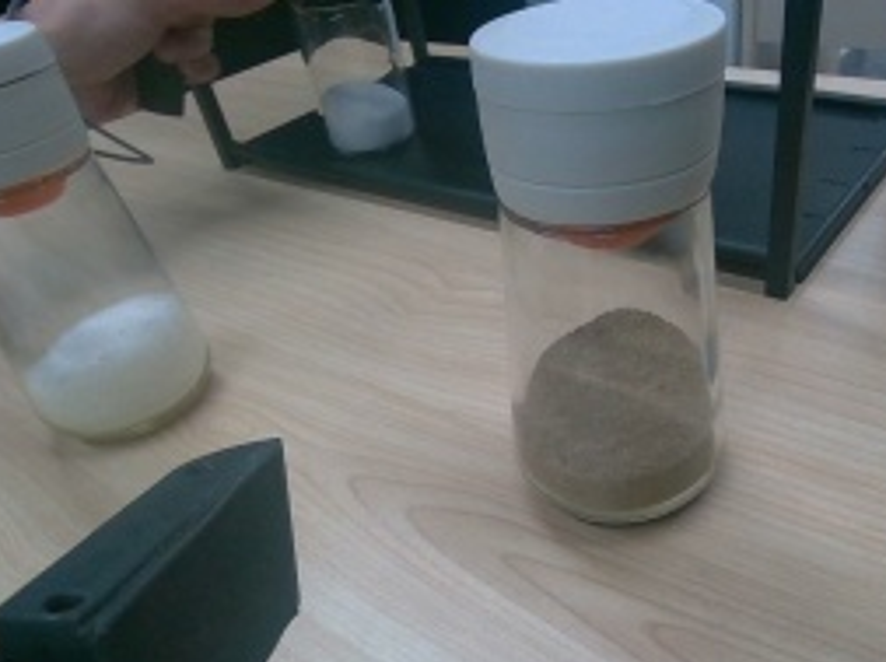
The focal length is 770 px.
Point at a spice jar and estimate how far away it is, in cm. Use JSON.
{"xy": [600, 71], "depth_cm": 15.1}
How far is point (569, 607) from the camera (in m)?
0.22
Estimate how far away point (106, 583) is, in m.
0.06
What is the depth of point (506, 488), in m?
0.26
